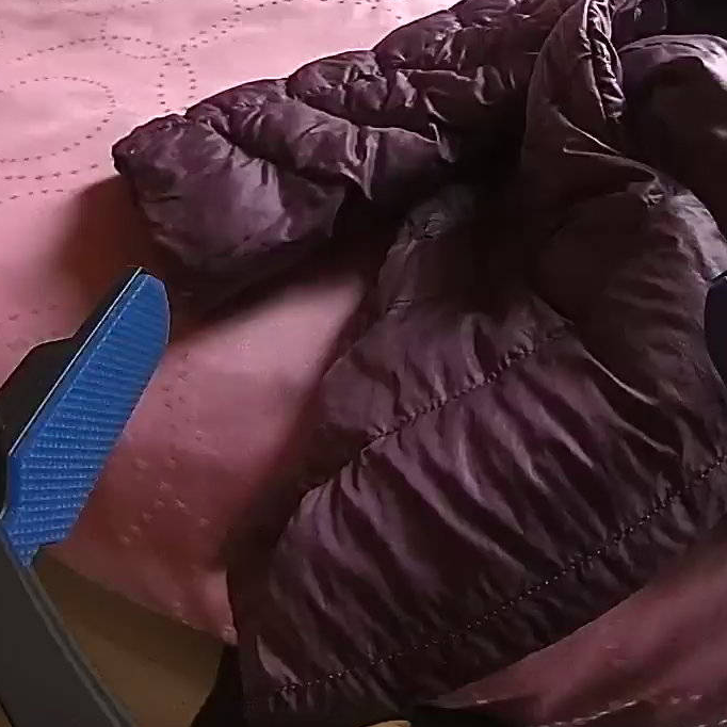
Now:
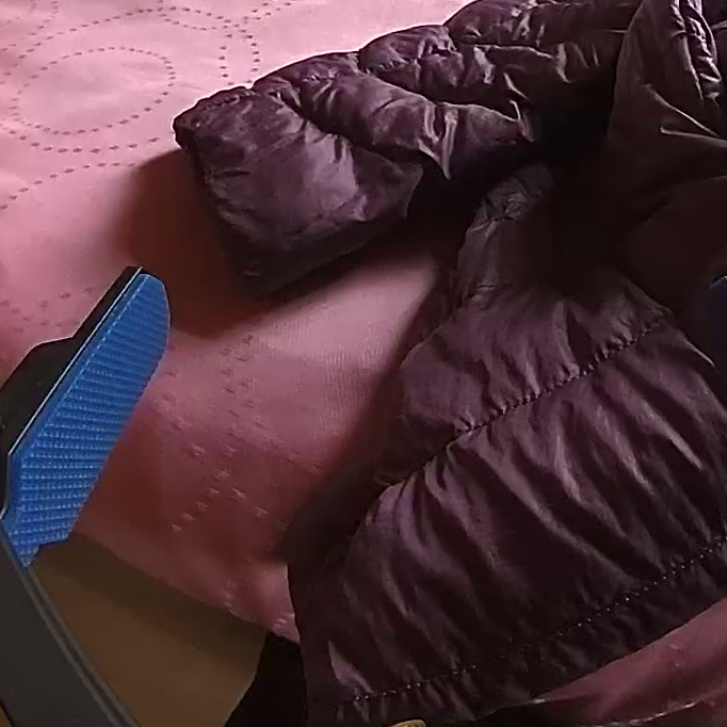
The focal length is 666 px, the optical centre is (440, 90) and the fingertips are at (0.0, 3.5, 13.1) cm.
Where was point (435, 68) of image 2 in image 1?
[360, 93]
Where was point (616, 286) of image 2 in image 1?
[522, 299]
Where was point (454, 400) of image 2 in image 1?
[368, 408]
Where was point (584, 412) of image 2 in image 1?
[484, 417]
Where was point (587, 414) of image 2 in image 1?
[487, 419]
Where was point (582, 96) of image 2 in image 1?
[501, 117]
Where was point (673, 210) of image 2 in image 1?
[578, 226]
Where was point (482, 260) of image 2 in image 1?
[401, 277]
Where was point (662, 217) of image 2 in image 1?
[568, 233]
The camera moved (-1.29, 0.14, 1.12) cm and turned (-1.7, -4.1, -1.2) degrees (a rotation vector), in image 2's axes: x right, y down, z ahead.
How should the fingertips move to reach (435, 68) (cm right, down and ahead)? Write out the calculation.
Match in image 1: (360, 93)
Lens distortion: small
Corrected for the turn = (360, 93) rotated by (1.7, 4.1, 1.2) degrees = (408, 72)
Disparity in x = 408 - 435 = -27 px
Pixels from centre = 408 - 440 = -32 px
Depth = (focal length * move right - pixels from centre * move ahead) / disparity = (666 * (-1.29) - (-32) * 1.12) / (-27) = (-859.14 - (-35.84)) / (-27) = -823.3 / (-27) = 30.5 cm
Right of the camera = (x - centre x) * depth / focal length = (435 - 440) * 30.5 / 666 = -0.2 cm
Down from the camera = (y - centre y) * depth / focal length = (68 - 90) * 30.5 / 666 = -1.0 cm
From the fingertips = (right, down, depth) - fingertips = (-0.2, -1.0, 30.5) - (0.0, 3.5, 13.1) = (-0.2, -4.5, 17.4) cm
Between the fingers? no
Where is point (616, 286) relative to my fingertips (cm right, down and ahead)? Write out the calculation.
Match in image 1: (522, 299)
Lens distortion: too large to triangulate
Depth ≈ 17.7 cm
Right of the camera ≈ 5.0 cm
Down from the camera ≈ 5.5 cm
From the fingertips = (right, down, depth) - fingertips = (5.0, 5.5, 17.7) - (0.0, 3.5, 13.1) = (5.0, 2.0, 4.6) cm
Between the fingers? no
